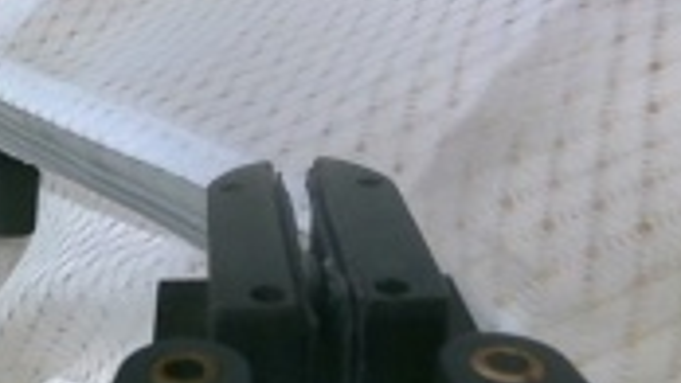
<question>For this photo, is the surface at 373,201 or the surface at 569,68 closer to the camera?</question>
<answer>surface at 373,201</answer>
<question>For this photo, is the surface at 389,287 or the surface at 675,142 closer to the camera?</question>
<answer>surface at 389,287</answer>
<question>For this photo, is the surface at 585,244 or the surface at 283,255 closer to the camera?</question>
<answer>surface at 283,255</answer>
<question>Camera distance of the surface at 436,314? Answer in cm. Leave out the unit.</question>
<answer>7.7</answer>
<question>The surface at 675,142 and the surface at 389,287: distance? Answer in cm. Leave out the unit.</question>
<answer>8.8</answer>
<question>Tell me how far it is between the surface at 585,244 and the surface at 283,255. Answer in cm. Leave out the unit.</question>
<answer>7.6</answer>
